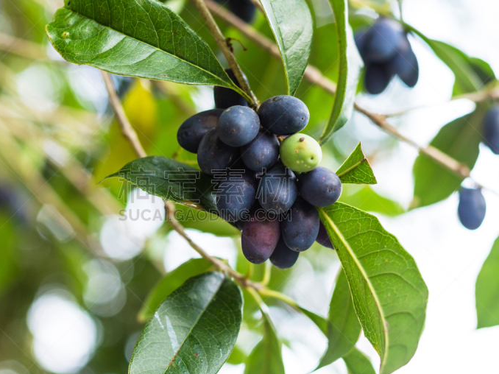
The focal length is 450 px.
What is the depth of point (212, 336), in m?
0.187
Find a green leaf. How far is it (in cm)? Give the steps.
Position in the image: (380, 283)
Endpoints: (340, 202), (409, 358)
Span in pixels = √((409 − 340)² + (358 − 202)²) = 171 px
True span ≈ 6.3 cm
Depth = focal length × true span / span in pixels = 450 × 6.3 / 171 = 16.6 cm
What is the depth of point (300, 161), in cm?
15.1
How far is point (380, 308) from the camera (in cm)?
16.6
